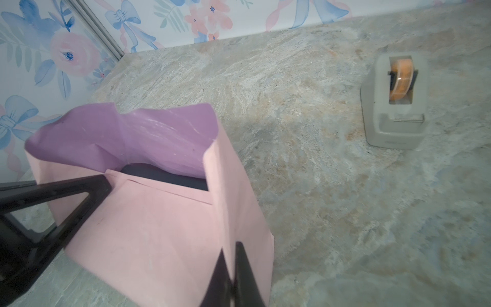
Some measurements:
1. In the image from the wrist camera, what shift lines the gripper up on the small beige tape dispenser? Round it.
20 cm to the right, then 6 cm up.
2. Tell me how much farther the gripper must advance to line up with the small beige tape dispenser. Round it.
Roughly 16 cm.
